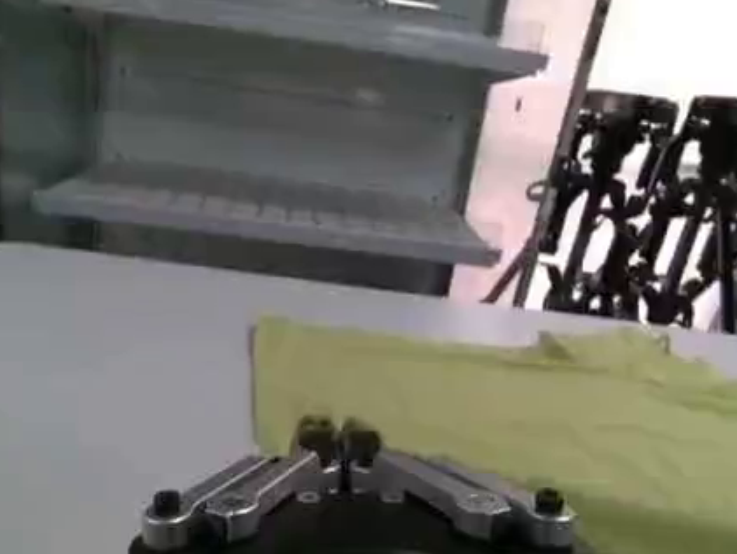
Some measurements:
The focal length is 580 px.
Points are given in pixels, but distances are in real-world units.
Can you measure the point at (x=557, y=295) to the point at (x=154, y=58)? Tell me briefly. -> Roughly 106 cm in a straight line.
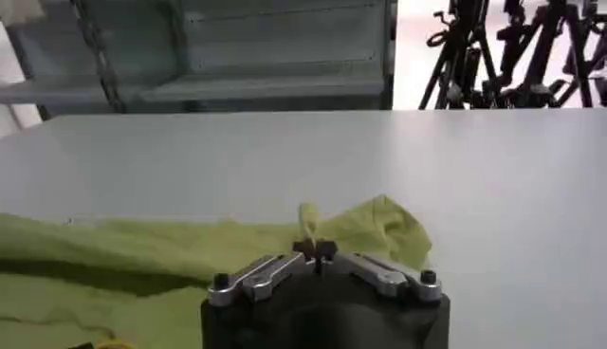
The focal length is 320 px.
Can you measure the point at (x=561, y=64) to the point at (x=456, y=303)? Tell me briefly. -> Roughly 129 cm in a straight line.
